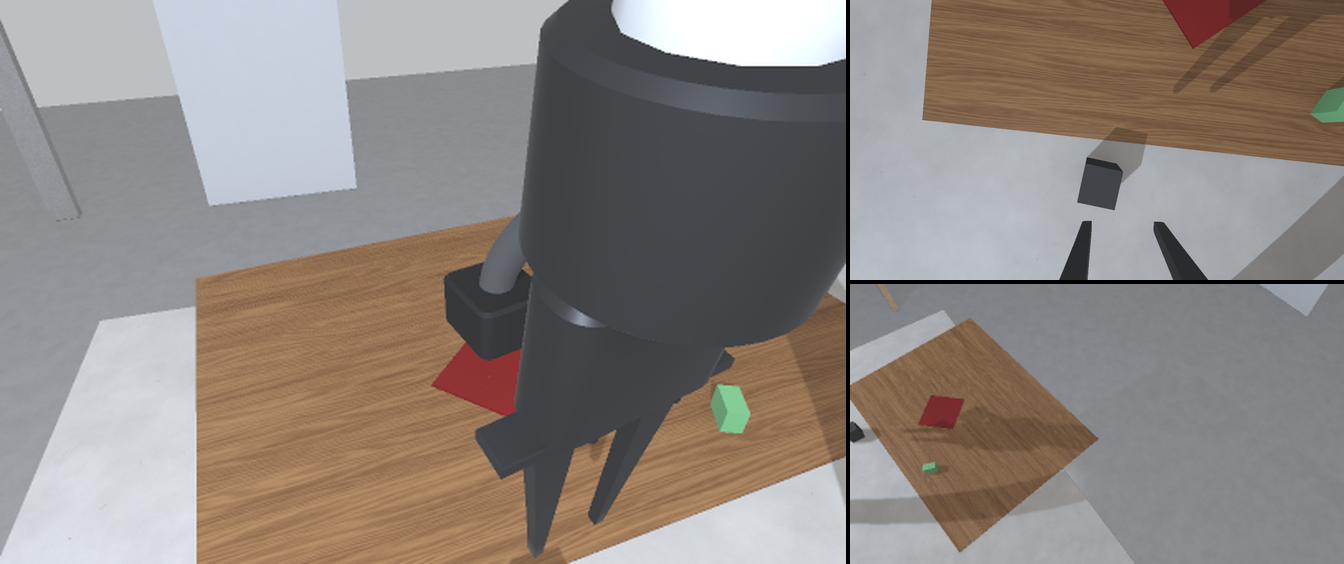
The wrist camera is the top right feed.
Give me the side offset to the block at pixel (1100, 184), measured from the fingertips. Roughly is fine.
=> 12 mm left, more or less.
